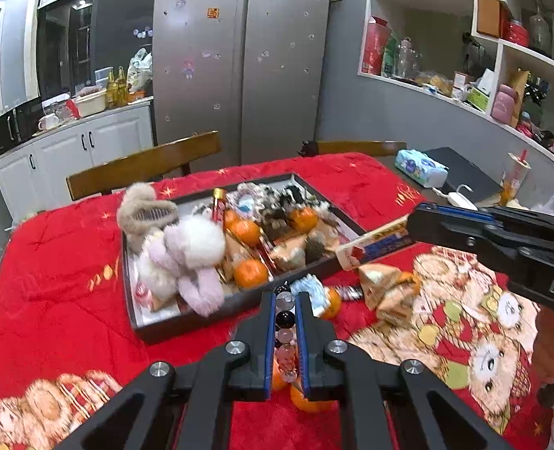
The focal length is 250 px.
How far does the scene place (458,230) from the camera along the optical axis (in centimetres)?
10.3

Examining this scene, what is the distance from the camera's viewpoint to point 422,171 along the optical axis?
22.50 inches

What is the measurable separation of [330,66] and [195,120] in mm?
797

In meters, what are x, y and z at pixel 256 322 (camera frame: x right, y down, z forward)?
(-0.008, 0.038, 0.092)

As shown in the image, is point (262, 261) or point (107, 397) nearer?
point (107, 397)

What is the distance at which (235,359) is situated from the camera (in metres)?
0.070

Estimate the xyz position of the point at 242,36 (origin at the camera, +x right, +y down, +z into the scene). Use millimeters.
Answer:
(-167, -891, 918)

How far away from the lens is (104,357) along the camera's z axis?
191 millimetres

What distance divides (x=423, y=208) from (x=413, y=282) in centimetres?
16.0

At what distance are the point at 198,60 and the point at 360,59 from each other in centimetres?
77.3

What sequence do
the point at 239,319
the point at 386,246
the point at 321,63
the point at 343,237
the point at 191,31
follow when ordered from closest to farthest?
1. the point at 386,246
2. the point at 239,319
3. the point at 343,237
4. the point at 191,31
5. the point at 321,63

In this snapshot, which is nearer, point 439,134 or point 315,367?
point 315,367

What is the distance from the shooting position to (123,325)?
0.228 meters

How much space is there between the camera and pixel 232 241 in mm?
290

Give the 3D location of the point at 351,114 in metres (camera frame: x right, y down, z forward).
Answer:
(0.383, -0.579, 1.171)

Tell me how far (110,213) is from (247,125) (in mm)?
974

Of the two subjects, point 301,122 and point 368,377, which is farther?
point 301,122

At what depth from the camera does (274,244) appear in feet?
1.081

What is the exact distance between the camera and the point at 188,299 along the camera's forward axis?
0.697 feet

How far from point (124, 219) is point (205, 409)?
26.9 centimetres

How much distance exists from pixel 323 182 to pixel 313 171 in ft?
0.172

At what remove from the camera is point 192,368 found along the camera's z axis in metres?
0.069

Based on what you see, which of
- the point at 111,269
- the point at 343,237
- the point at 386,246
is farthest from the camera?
the point at 343,237
